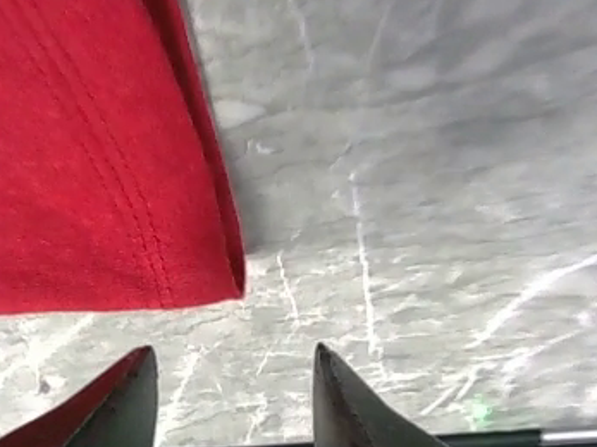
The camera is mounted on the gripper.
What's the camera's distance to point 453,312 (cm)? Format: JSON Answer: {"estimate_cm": 21.3}
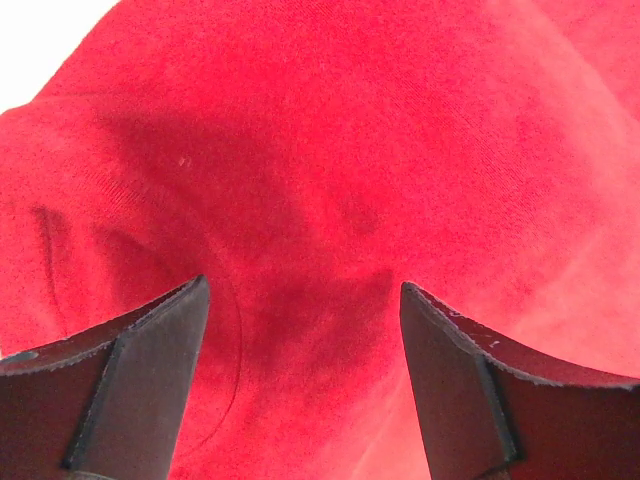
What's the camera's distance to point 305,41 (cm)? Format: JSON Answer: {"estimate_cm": 12.8}
